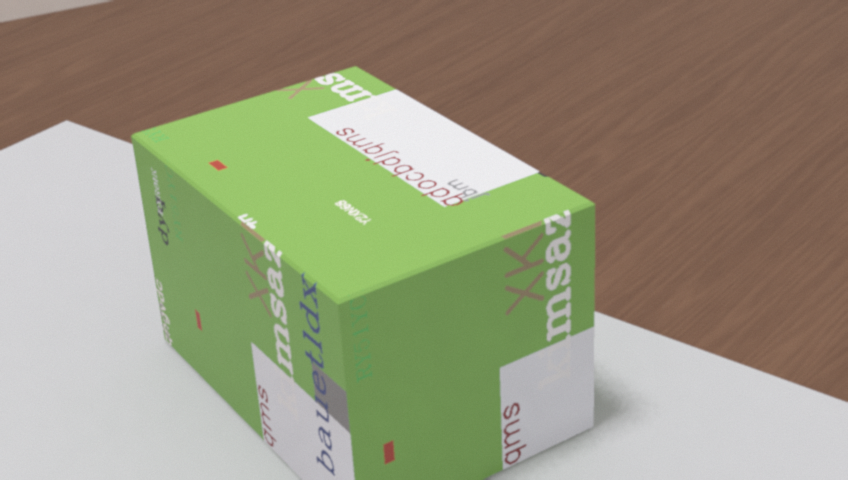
Let me know the depth of the box at x=372, y=281. Report lengths in cm. A rough figure will do. Number only. 34
If I'm looking through this camera, how far away is the spot at pixel x=217, y=222? Report lengths in cm. A rough figure will do. Number only. 38
Estimate the camera's range to the spot at pixel x=214, y=184. Report lengths in cm. A rough figure will do. Number only. 39
What is the depth value of the spot at pixel x=579, y=218? Report lengths in cm. A rough figure will do. Number only. 37
